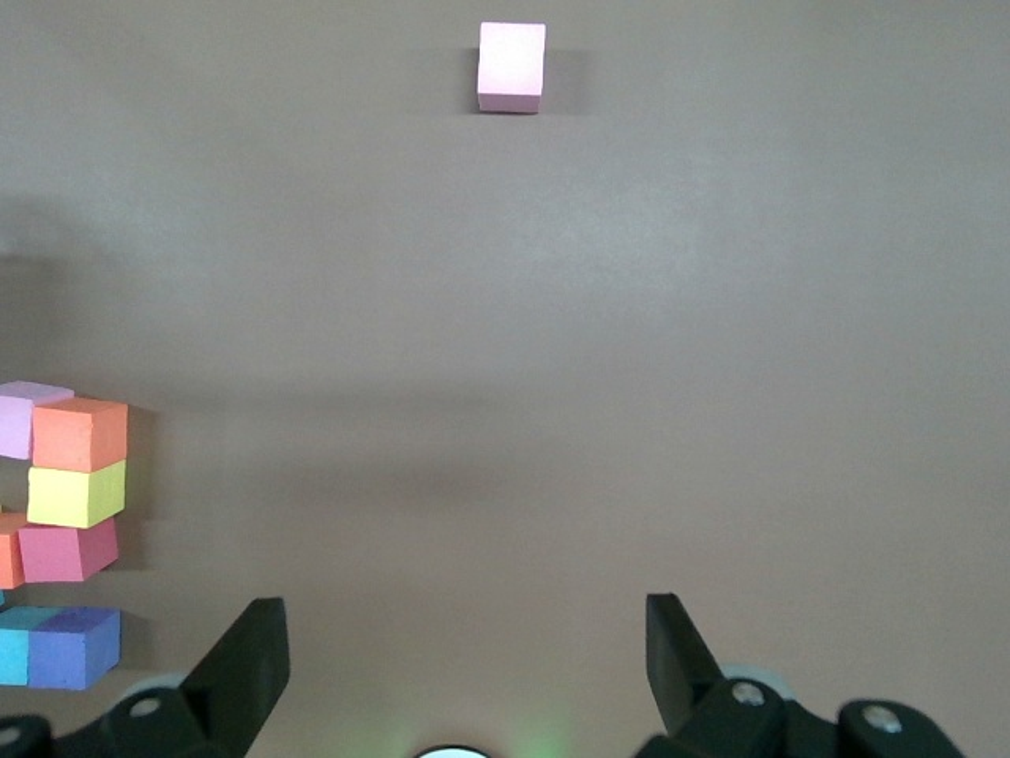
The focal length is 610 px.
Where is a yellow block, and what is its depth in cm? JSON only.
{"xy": [65, 498], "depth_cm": 61.5}
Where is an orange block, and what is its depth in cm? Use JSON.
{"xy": [79, 433], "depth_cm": 60.4}
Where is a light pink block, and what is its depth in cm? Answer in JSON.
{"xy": [510, 70], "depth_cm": 55.0}
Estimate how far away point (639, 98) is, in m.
0.610
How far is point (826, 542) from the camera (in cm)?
67.3
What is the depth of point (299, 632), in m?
0.702
